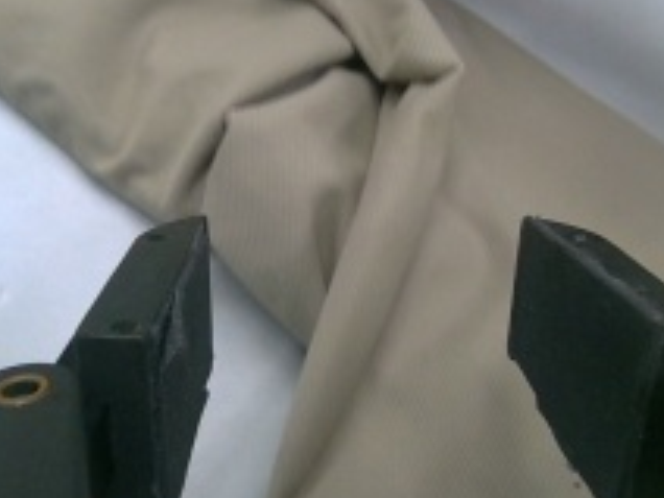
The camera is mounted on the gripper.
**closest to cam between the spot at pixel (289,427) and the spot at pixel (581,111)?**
The spot at pixel (289,427)

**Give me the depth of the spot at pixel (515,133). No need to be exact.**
23 centimetres

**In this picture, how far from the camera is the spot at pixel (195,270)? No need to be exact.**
10 centimetres

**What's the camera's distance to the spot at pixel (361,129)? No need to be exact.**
20 centimetres

